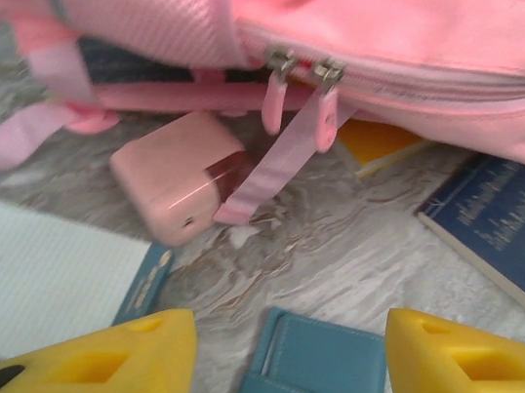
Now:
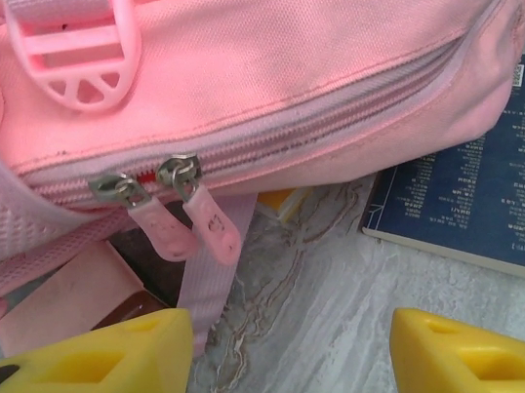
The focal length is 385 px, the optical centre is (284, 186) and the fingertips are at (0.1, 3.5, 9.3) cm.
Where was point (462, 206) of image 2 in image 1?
[504, 233]
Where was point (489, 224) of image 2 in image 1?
[518, 256]
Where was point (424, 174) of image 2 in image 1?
[486, 196]
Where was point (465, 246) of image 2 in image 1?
[493, 262]
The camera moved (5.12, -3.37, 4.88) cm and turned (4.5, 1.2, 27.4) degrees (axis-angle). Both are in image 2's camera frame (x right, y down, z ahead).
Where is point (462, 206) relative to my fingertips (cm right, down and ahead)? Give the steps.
Match in image 1: (504, 233)
Lens distortion: small
Corrected for the turn = (504, 233) rotated by (-4.5, -1.2, -27.4) degrees = (498, 158)
Shift in y = 158 - 206 = -48 px
Pixels from centre = 158 - 186 = -28 px
Depth = (focal length × move down - pixels from centre × move ahead) / shift = (385 × (-3.37) - (-28) × 4.88) / (-48) = (-1297.45 - (-136.64)) / (-48) = -1160.81 / (-48) = 24.2 cm
Right of the camera = (x - centre x) × depth / focal length = (462 - 284) × 24.2 / 385 = 11.2 cm
Down from the camera = (y - centre y) × depth / focal length = (206 - 186) × 24.2 / 385 = 1.3 cm
Offset = (right, down, depth) - fingertips = (11.2, 1.3, 24.2) - (0.1, 3.5, 9.3) = (11.1, -2.2, 14.9) cm
Between the fingers? no
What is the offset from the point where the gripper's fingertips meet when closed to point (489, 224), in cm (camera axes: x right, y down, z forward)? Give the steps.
Match in image 1: (518, 256)
Lens distortion: small
Corrected for the turn = (518, 256) rotated by (-4.5, -1.2, -27.4) degrees = (522, 172)
Shift in y = 172 - 224 = -52 px
Pixels from centre = 172 - 186 = -14 px
Depth = (focal length × move down - pixels from centre × move ahead) / shift = (385 × (-3.37) - (-14) × 4.88) / (-52) = (-1297.45 - (-68.32)) / (-52) = -1229.13 / (-52) = 23.6 cm
Right of the camera = (x - centre x) × depth / focal length = (489 - 284) × 23.6 / 385 = 12.6 cm
Down from the camera = (y - centre y) × depth / focal length = (224 - 186) × 23.6 / 385 = 2.3 cm
Offset = (right, down, depth) - fingertips = (12.6, 2.3, 23.6) - (0.1, 3.5, 9.3) = (12.5, -1.2, 14.3) cm
Between the fingers? no
